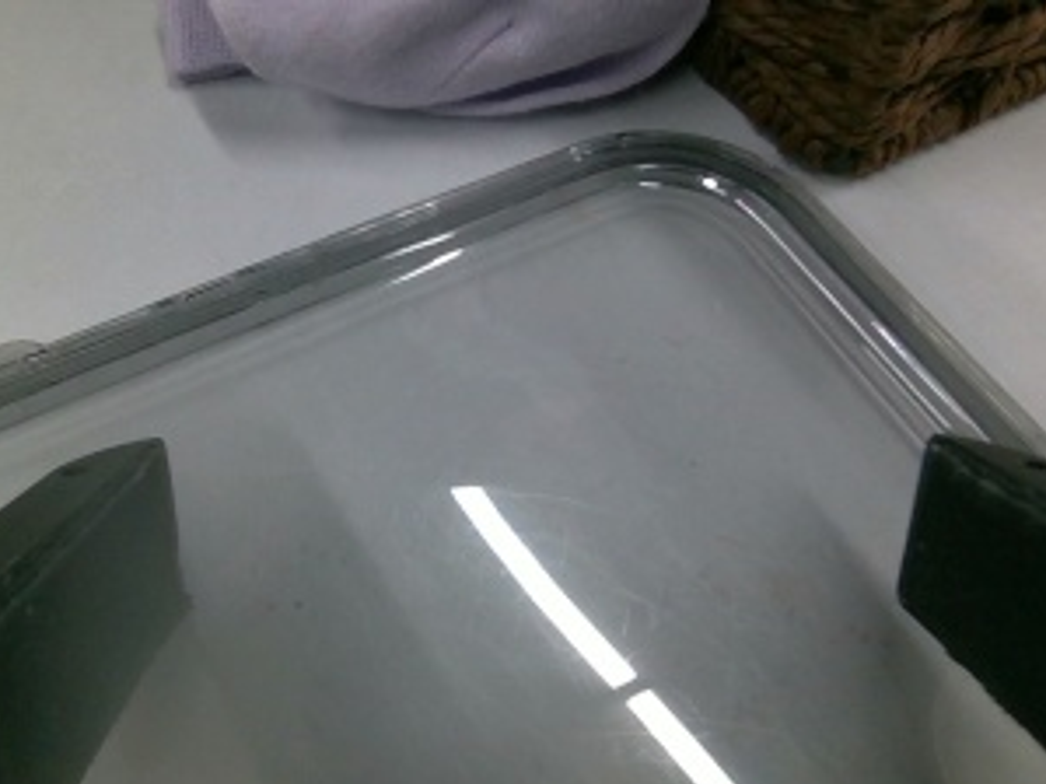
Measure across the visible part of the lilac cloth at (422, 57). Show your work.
Real size ≈ 9.8 cm
Endpoints: (166, 57), (669, 57)
Apparent size = 669 − 166 = 503 px
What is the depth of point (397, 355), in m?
0.121
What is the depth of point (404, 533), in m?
0.107
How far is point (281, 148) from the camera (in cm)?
14.3
